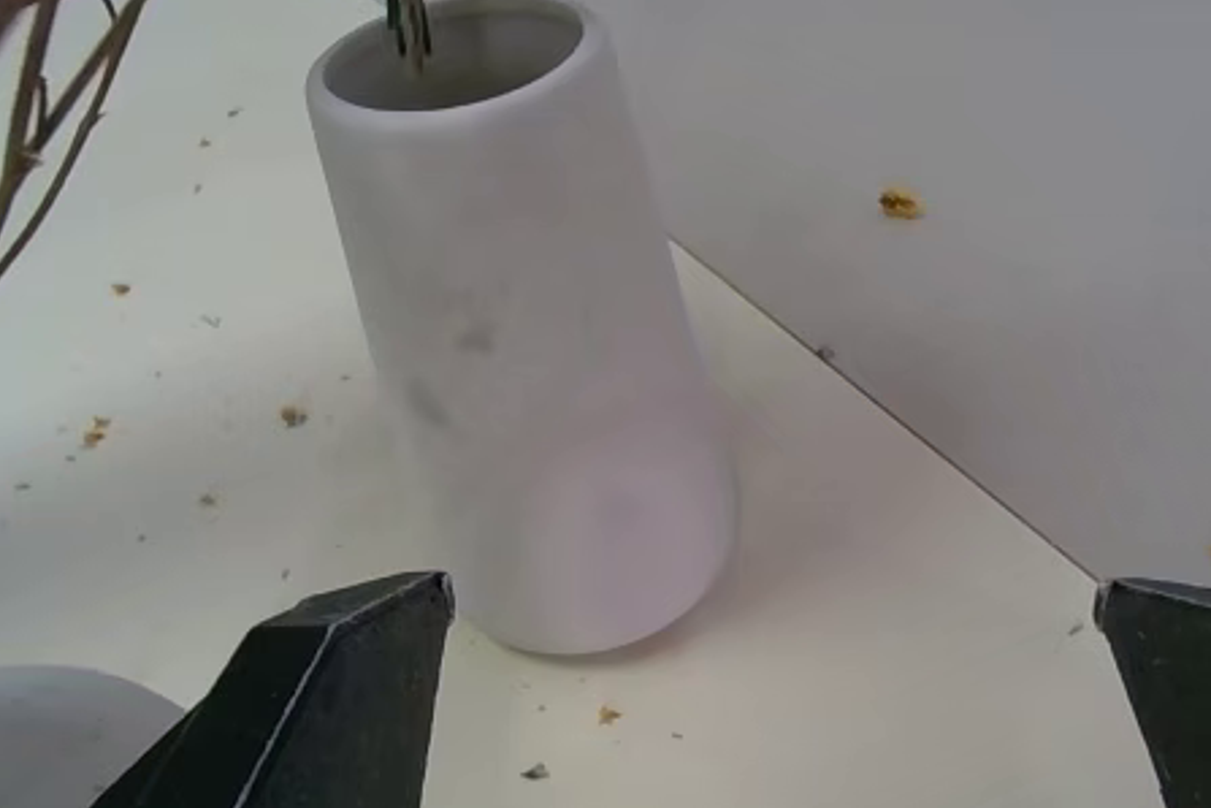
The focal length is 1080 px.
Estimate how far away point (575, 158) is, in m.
0.193
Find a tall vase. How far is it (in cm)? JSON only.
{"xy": [521, 324], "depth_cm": 20.5}
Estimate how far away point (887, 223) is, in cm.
40.4
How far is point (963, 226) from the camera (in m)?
0.400
